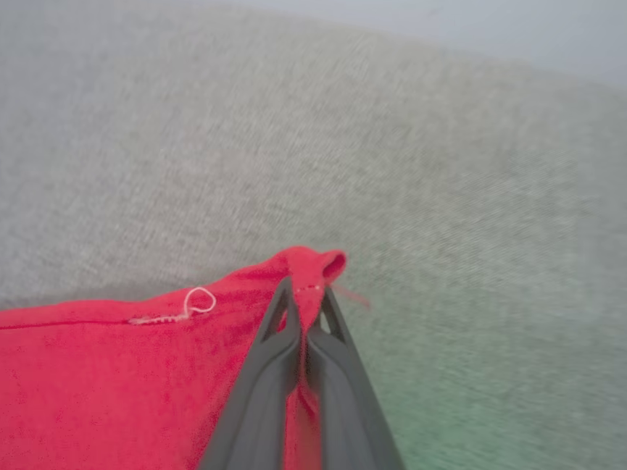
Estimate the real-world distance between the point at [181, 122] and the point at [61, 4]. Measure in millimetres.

134 millimetres

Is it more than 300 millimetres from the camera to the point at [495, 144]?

no

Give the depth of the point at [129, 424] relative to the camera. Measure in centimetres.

11.9 centimetres

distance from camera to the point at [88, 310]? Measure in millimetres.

134 millimetres

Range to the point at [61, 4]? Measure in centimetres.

20.6 centimetres

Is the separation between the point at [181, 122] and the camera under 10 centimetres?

no

